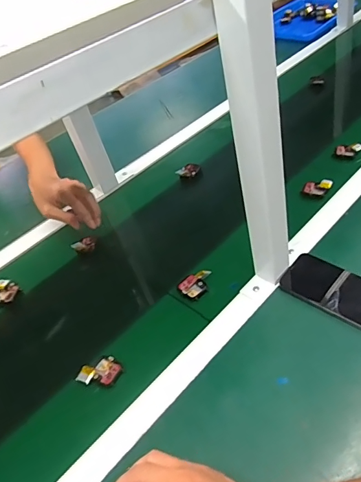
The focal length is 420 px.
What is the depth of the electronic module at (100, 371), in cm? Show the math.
Edges: (75, 381), (118, 362)
Real size ≈ 6.4 cm
Size in pixels = √((118 − 75)² + (381 − 362)²) = 47 px
Depth = focal length × real size / size in pixels = 420 × 6.4 / 47 = 57.2 cm
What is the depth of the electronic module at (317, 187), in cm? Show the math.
Edges: (301, 190), (331, 186)
Real size ≈ 5.7 cm
Size in pixels = √((331 − 301)² + (190 − 186)²) = 30 px
Depth = focal length × real size / size in pixels = 420 × 5.7 / 30 = 79.8 cm
